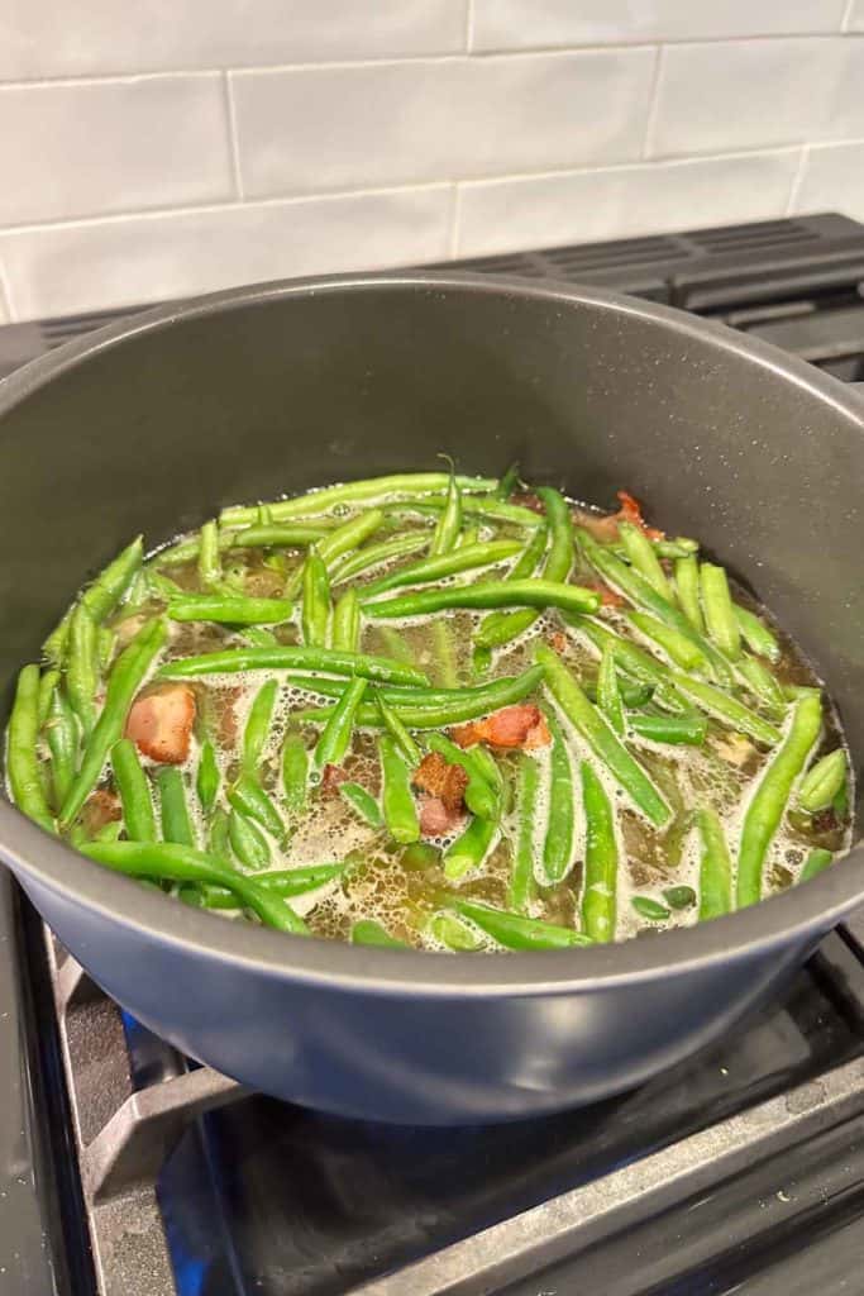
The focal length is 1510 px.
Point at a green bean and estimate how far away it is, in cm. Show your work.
Pixel: (356, 494)
Edges: (220, 518), (492, 479)
Span in the image = sqrt((492 - 220)^2 + (518 - 479)^2) = 275 px
Real span: about 11.4 cm
Distance = focal length * real span / span in the image = 1510 * 11.4 / 275 = 62.6 cm
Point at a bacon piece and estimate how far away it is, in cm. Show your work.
Pixel: (506, 729)
Edges: (450, 735), (545, 724)
Span in the image = sqrt((545 - 450)^2 + (735 - 724)^2) = 96 px
Real span: about 3.3 cm
Distance = focal length * real span / span in the image = 1510 * 3.3 / 96 = 51.9 cm
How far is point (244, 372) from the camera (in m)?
0.577
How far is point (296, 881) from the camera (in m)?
0.475
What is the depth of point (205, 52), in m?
0.594
